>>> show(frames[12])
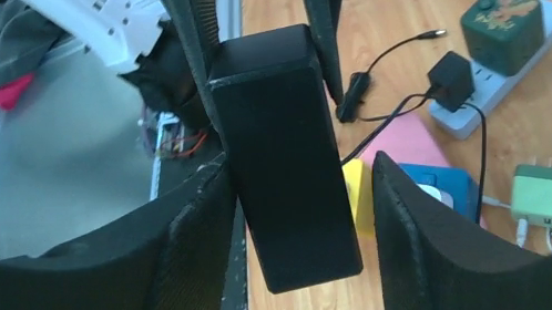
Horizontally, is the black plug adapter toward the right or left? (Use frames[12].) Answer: right
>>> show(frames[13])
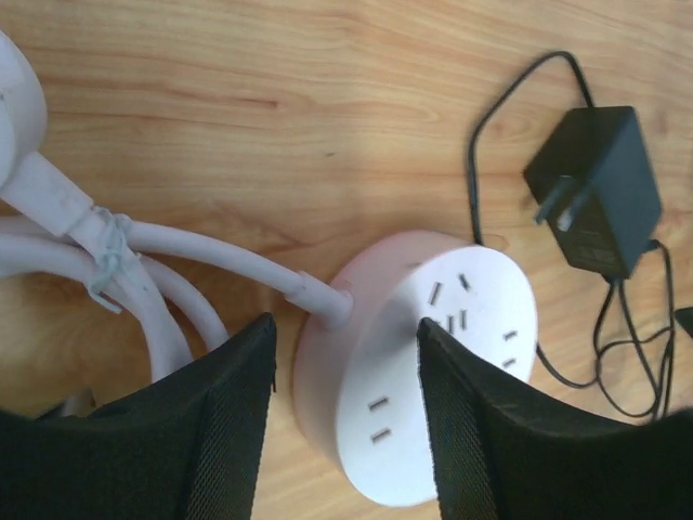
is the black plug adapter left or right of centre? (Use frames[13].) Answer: right
